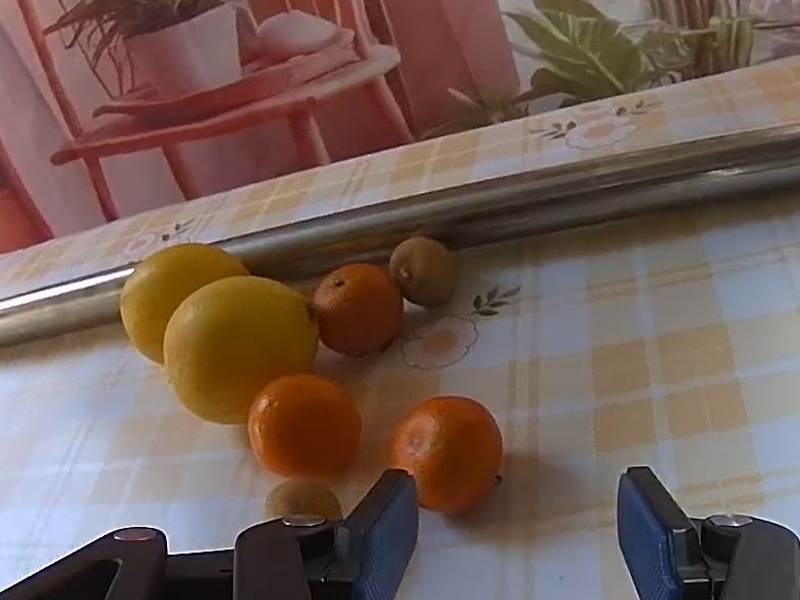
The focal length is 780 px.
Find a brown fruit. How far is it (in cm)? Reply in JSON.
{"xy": [422, 266], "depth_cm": 30.8}
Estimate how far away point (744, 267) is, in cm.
28.6
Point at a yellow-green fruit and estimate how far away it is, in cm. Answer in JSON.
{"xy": [238, 335], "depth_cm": 26.6}
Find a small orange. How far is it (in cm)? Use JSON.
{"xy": [450, 442], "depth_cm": 22.1}
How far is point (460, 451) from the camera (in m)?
0.221
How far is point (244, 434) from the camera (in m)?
0.289
